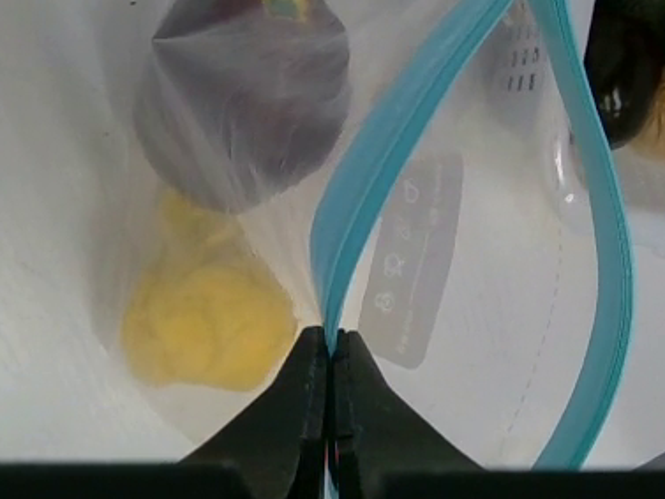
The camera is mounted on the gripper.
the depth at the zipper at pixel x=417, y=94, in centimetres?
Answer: Approximately 13.6 centimetres
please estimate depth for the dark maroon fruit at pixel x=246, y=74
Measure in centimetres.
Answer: Approximately 28.3 centimetres
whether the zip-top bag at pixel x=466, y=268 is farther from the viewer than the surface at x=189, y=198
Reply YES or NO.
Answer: YES
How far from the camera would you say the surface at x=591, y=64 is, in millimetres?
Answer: Approximately 278 millimetres
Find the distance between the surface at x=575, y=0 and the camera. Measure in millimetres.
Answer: Approximately 221 millimetres
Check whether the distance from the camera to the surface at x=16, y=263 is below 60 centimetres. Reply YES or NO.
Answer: YES
